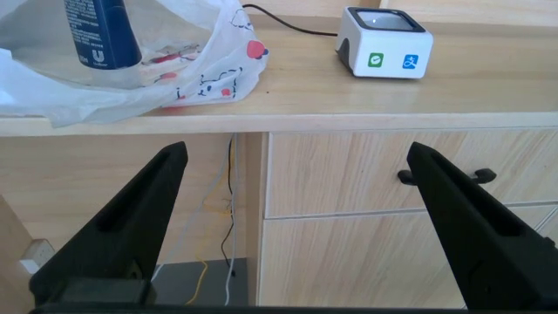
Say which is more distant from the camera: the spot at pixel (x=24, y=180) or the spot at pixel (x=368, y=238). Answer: spot at pixel (x=24, y=180)
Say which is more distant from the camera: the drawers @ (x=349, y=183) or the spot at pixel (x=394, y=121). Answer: drawers @ (x=349, y=183)
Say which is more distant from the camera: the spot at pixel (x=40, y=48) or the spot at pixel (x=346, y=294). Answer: spot at pixel (x=346, y=294)
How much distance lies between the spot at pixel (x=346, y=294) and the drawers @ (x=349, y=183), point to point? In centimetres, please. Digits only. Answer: 30.4
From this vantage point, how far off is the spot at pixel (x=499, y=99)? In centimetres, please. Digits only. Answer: 33.2
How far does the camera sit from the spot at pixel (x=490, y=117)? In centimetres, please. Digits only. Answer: 31.4
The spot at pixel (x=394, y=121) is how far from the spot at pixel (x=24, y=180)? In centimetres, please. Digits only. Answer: 98.7
